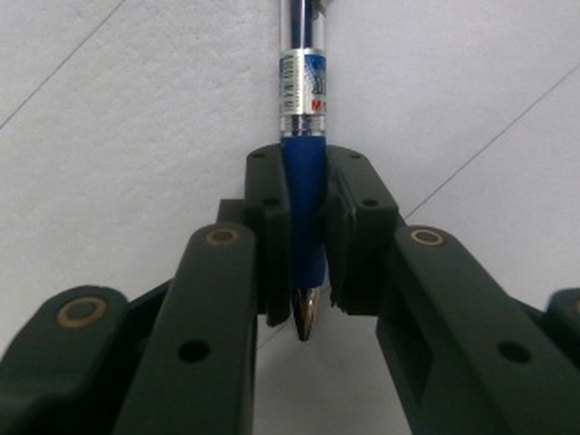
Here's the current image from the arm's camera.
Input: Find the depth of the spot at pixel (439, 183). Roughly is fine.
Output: I'd say 0.11 meters.
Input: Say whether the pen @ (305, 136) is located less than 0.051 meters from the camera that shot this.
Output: No
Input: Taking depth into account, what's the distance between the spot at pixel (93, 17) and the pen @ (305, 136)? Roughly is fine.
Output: roughly 0.06 meters
